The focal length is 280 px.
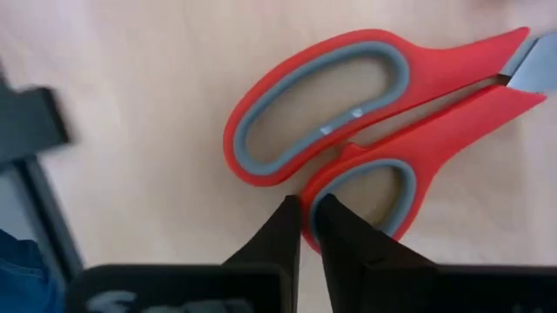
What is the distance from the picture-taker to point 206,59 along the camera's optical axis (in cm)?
9.5

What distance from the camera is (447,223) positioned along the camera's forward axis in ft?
0.323

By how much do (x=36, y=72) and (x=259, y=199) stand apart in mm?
92

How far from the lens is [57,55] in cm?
9.8

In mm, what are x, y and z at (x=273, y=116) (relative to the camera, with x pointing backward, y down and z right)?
(-101, -15, -2)

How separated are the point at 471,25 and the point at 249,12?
0.232 feet

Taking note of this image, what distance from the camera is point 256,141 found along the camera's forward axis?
0.339 ft

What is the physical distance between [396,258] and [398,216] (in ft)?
0.131

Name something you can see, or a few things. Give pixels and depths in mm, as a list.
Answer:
- red-handled scissors [348, 130]: 96 mm

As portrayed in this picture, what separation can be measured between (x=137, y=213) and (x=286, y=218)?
0.064m

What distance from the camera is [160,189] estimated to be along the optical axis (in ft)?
0.349

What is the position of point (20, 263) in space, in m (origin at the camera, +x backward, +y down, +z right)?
(-0.118, 0.045, -0.110)

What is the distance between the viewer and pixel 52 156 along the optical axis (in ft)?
0.349

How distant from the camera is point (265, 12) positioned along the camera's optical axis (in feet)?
0.298

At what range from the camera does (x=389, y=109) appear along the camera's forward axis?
93 mm
